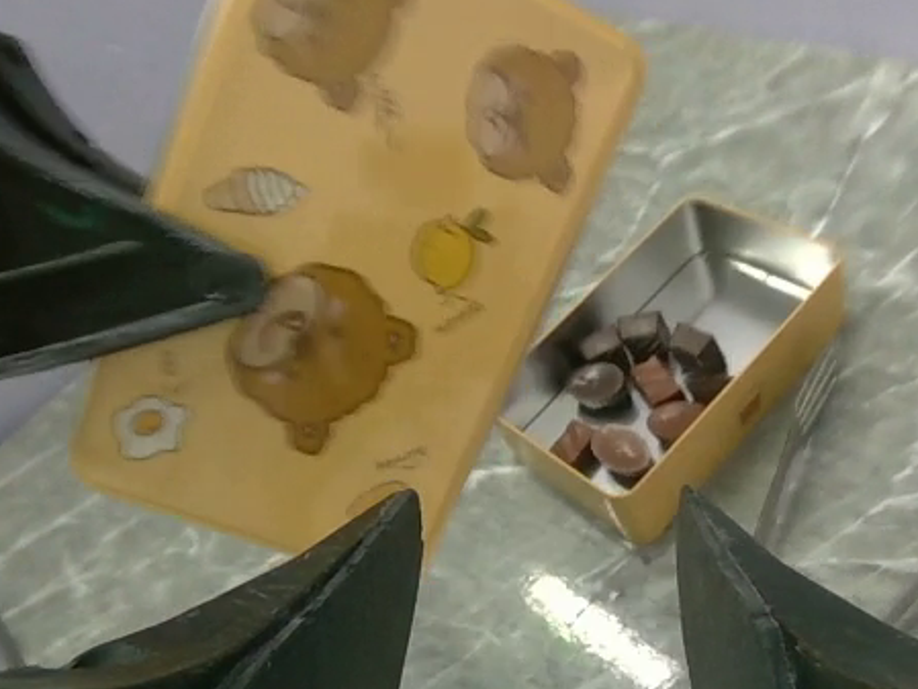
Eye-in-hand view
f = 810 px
The approach-axis offset between the TCP and the open gold rectangular tin seen at x=743, y=438 is 189 mm.
The off-center distance of the open gold rectangular tin seen at x=743, y=438 from the gripper centerline is 96 mm to the right.
